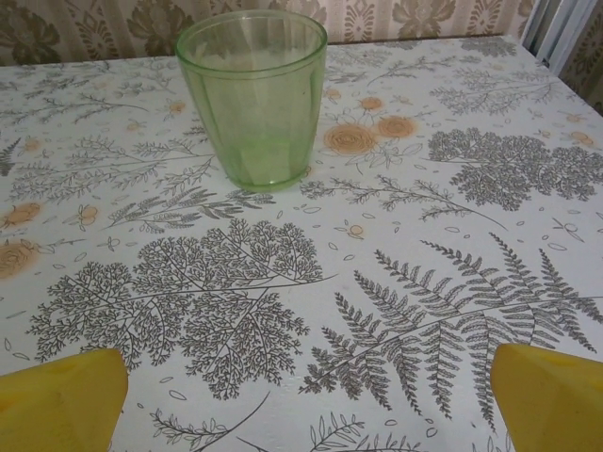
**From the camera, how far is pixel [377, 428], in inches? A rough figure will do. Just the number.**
6

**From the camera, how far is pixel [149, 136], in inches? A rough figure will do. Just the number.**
12

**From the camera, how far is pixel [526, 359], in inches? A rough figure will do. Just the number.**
3

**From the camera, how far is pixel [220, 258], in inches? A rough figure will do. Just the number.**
9

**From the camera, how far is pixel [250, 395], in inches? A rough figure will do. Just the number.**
7

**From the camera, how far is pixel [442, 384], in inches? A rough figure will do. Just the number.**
7

